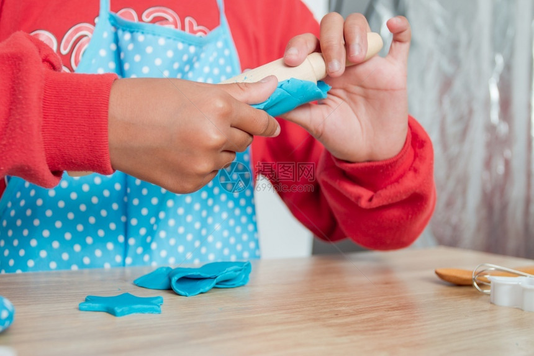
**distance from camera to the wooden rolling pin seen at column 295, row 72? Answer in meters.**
0.522 meters.

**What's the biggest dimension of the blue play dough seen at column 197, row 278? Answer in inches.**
3.0 inches.

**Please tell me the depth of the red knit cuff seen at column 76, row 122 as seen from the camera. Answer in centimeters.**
44.7 centimeters.

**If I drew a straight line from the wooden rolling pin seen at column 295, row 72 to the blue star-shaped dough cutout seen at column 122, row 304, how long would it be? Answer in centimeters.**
20.6 centimeters.

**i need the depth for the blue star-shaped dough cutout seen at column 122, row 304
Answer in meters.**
0.426 meters.

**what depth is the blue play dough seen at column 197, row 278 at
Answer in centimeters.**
48.8 centimeters.

